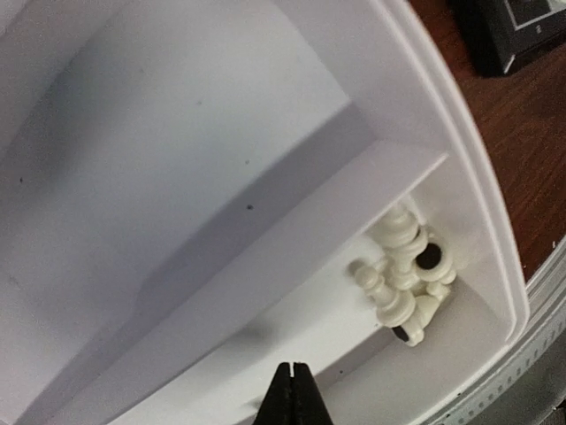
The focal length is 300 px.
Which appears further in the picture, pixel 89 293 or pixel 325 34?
pixel 89 293

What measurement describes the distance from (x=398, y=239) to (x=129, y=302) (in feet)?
0.29

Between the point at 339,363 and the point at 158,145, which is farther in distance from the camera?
the point at 339,363

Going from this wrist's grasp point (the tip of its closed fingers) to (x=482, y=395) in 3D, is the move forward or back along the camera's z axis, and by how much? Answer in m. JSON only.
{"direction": "forward", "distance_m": 0.084}

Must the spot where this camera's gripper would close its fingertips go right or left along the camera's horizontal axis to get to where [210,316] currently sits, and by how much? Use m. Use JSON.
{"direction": "left", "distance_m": 0.023}

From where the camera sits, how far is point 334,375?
11.5 cm

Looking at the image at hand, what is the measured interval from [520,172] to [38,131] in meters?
0.19

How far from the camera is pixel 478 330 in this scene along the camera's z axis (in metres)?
0.09

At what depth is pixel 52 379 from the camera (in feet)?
0.30

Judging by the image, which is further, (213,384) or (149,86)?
(213,384)

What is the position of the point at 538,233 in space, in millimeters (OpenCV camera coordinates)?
(139, 7, 128)

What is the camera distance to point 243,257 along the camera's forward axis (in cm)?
8.8

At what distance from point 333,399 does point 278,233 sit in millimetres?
80

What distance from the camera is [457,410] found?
17.4 centimetres

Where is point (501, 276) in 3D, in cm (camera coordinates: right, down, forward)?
(6.2, 1.6, 7.2)

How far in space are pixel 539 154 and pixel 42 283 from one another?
219 millimetres

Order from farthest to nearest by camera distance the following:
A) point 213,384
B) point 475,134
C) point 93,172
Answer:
point 213,384 → point 93,172 → point 475,134

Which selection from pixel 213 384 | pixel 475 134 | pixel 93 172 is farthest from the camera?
pixel 213 384

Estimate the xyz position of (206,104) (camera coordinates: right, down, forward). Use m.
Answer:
(-0.023, -0.031, 0.074)

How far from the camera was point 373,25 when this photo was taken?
4.6 centimetres

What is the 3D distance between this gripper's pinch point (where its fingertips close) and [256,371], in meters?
0.02

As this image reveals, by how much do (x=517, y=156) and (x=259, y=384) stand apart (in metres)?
0.15

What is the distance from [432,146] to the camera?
2.43 inches

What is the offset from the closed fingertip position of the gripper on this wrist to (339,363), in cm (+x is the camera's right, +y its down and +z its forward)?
(1.9, 0.7, 2.2)

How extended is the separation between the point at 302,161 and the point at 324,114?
0.049 feet

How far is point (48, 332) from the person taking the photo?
0.279 feet

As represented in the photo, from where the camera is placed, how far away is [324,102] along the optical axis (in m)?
0.08
